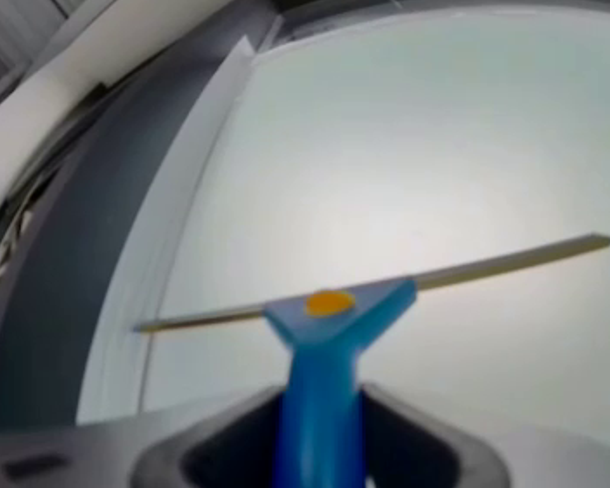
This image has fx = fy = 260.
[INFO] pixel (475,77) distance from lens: 24.2 cm
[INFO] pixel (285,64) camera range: 42.8 cm
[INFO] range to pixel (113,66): 94.1 cm
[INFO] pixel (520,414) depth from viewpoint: 9.6 cm
